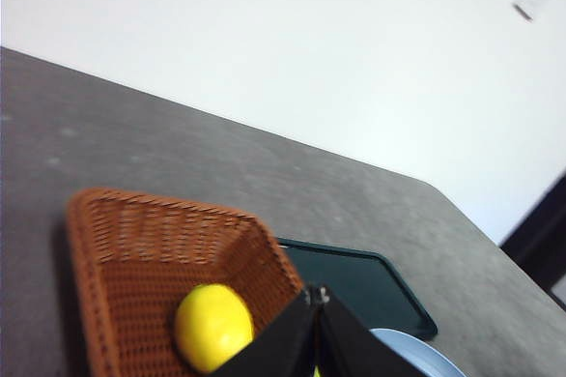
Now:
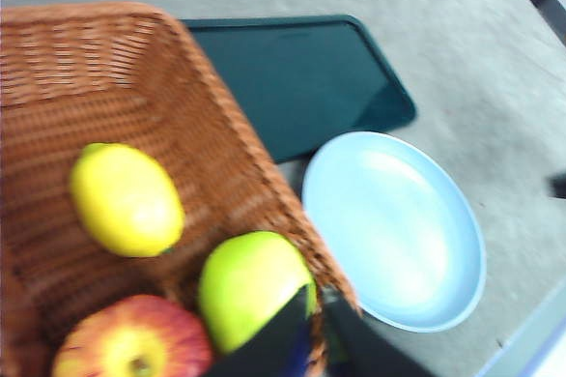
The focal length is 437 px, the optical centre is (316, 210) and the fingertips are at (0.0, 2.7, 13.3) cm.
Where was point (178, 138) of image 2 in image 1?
[249, 304]
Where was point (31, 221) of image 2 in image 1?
[138, 338]
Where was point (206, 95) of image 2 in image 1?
[279, 271]
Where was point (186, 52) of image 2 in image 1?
[270, 243]
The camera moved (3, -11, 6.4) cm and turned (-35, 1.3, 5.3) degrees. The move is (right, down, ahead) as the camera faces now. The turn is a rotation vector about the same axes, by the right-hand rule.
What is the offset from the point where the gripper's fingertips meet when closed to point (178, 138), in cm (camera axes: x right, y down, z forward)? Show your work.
In image 1: (249, 304)
Lens distortion: small
Corrected for the turn = (249, 304) rotated by (35, -1.3, -5.3) degrees = (231, 33)
Disparity in y = 33 − 138 = -105 px
Pixels from centre = 33 − 210 = -177 px
Depth = (focal length × move down − pixels from centre × move ahead) / disparity = (437 × (-11) − (-177) × 6.4) / (-105) = (-4807 − (-1132.8)) / (-105) = -3674.2 / (-105) = 35.0 cm
Right of the camera = (x − centre x) × depth / focal length = (178 − 316) × 35.0 / 437 = -11.1 cm
Down from the camera = (y − centre y) × depth / focal length = (138 − 210) × 35.0 / 437 = -5.8 cm
From the fingertips = (right, down, depth) − fingertips = (-11.1, -5.8, 35.0) − (0.0, 2.7, 13.3) = (-11.1, -8.5, 21.7) cm
Is that point where the fingertips would close? no
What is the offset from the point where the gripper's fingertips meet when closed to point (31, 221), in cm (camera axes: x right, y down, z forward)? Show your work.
In image 1: (138, 338)
Lens distortion: small
Corrected for the turn = (138, 338) rotated by (35, -1.3, -5.3) degrees = (126, 80)
Disparity in y = 80 − 221 = -141 px
Pixels from centre = 80 − 210 = -130 px
Depth = (focal length × move down − pixels from centre × move ahead) / disparity = (437 × (-11) − (-130) × 6.4) / (-141) = (-4807 − (-832)) / (-141) = -3975 / (-141) = 28.2 cm
Right of the camera ≈ -18.2 cm
Down from the camera ≈ 0.7 cm
From the fingertips = (right, down, depth) − fingertips = (-18.2, 0.7, 28.2) − (0.0, 2.7, 13.3) = (-18.2, -2.0, 14.9) cm
Is that point where the fingertips would close? no
